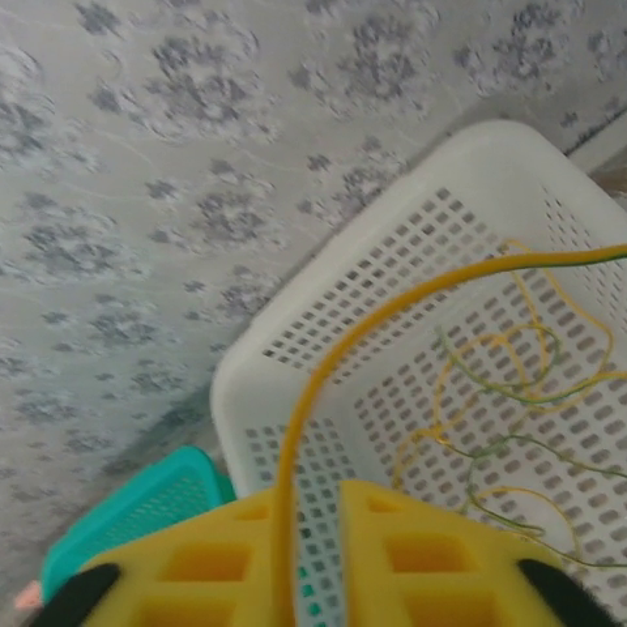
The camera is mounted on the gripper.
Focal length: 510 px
### Of the two upright gridlines in a rule-of-thirds overlay, which one, left or right, is closer to the teal basket @ (178, 489)?
left

### Would turning the camera to the left make the white basket @ (495, 183) drift toward the edge of the frame?
yes

